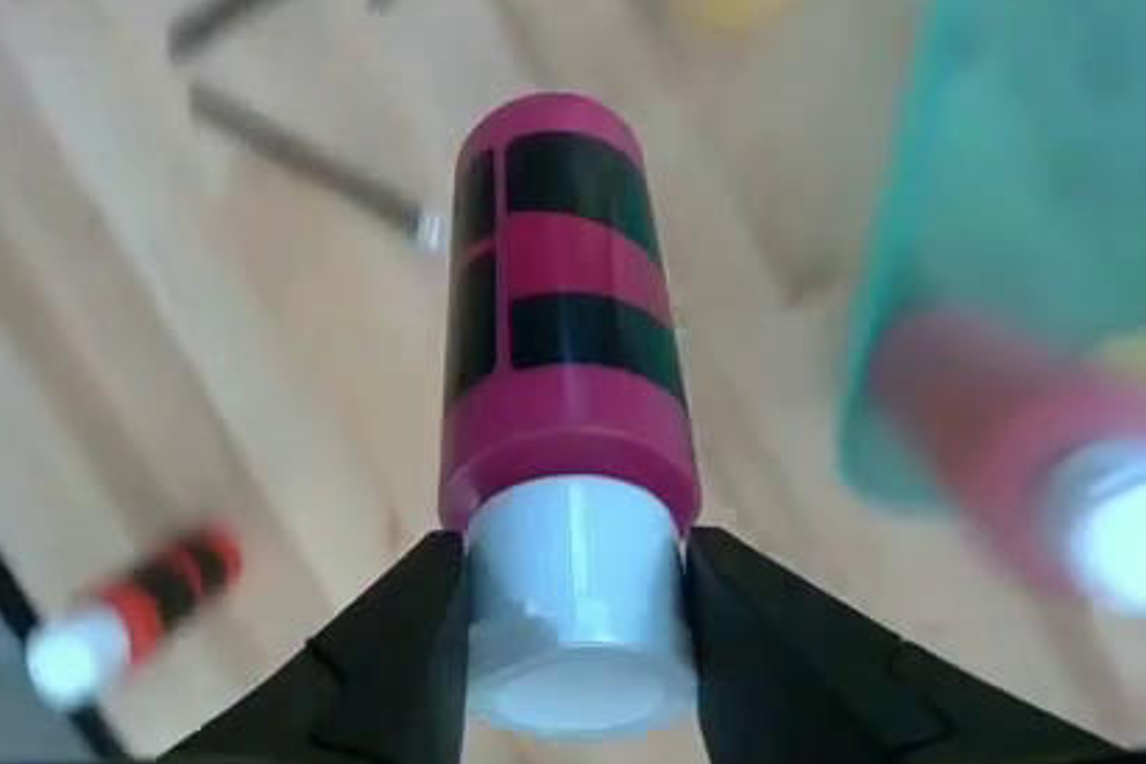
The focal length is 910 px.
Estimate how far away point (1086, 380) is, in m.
0.194
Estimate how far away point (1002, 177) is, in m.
0.300
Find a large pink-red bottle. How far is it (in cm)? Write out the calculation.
Location: (564, 467)
Edges: (444, 415), (687, 415)
Size in pixels = 687 - 444 = 243 px
Real size ≈ 3.2 cm
Depth = focal length × real size / size in pixels = 910 × 3.2 / 243 = 12.0 cm
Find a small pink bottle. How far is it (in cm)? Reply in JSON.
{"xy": [1074, 458], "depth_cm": 17.8}
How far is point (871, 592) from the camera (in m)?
0.343
